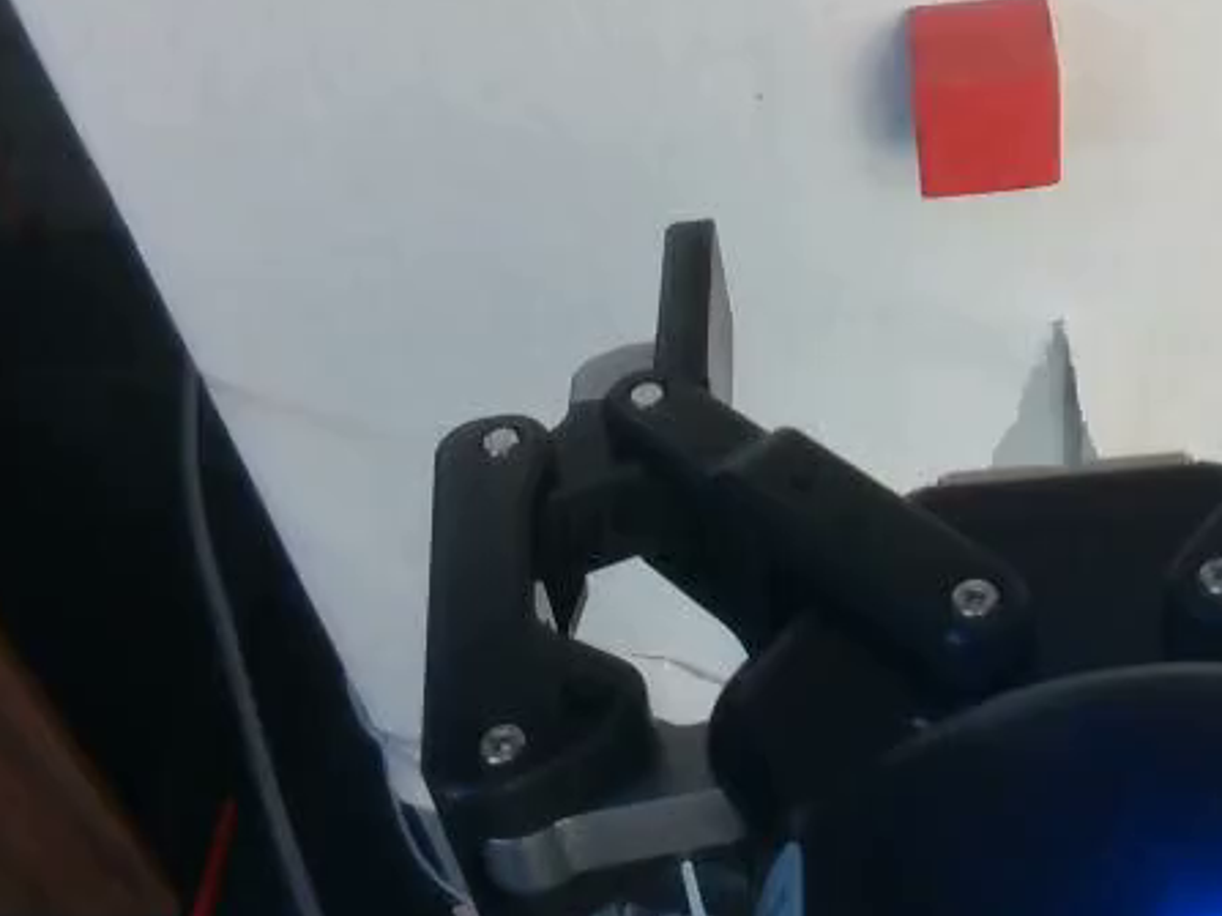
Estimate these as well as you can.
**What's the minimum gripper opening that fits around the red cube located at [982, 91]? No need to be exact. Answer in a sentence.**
I'd say 0.05 m.

